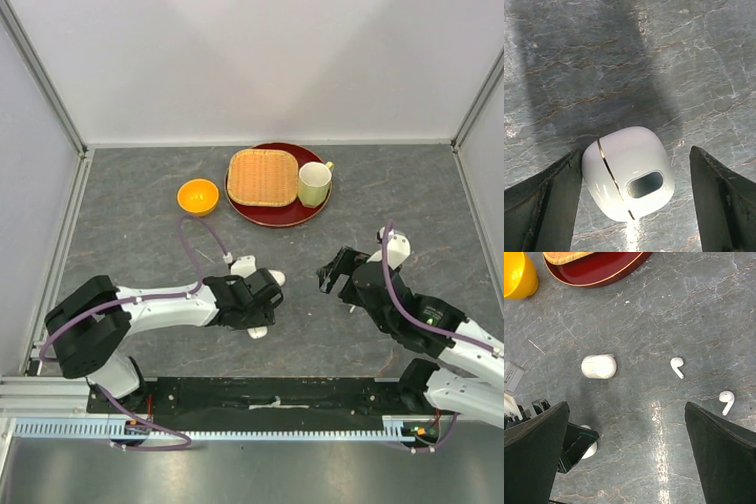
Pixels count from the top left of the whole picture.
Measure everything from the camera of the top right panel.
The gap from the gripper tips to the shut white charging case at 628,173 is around 21mm.
